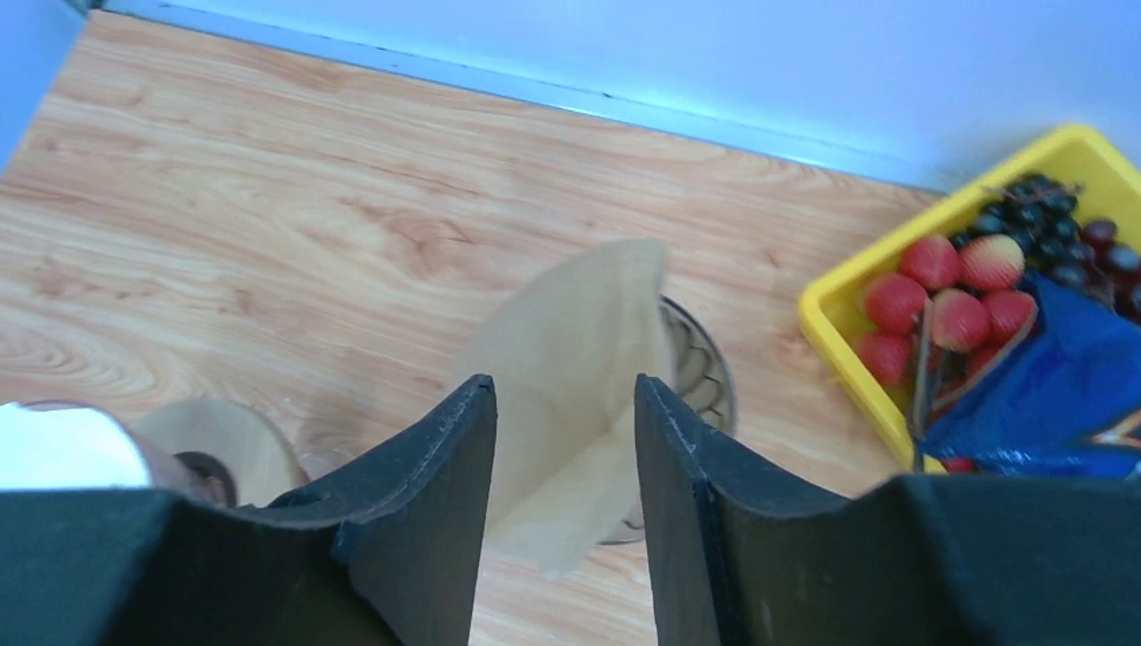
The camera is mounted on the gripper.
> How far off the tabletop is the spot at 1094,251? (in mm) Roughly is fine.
Approximately 39 mm.
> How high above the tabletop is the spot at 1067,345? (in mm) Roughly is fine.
Approximately 91 mm.
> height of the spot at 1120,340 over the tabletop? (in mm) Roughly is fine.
Approximately 92 mm.
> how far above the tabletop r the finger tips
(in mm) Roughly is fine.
Approximately 300 mm.
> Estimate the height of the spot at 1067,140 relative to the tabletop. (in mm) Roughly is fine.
Approximately 67 mm.
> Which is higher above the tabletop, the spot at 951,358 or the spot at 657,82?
The spot at 951,358.
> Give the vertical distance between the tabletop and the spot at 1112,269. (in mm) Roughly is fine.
Approximately 43 mm.
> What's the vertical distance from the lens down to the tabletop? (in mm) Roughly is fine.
Approximately 448 mm.
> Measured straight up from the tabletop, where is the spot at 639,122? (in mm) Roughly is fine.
Approximately 0 mm.
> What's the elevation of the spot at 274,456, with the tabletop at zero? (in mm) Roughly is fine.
Approximately 145 mm.
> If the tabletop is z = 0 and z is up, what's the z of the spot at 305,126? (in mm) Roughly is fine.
Approximately 0 mm.
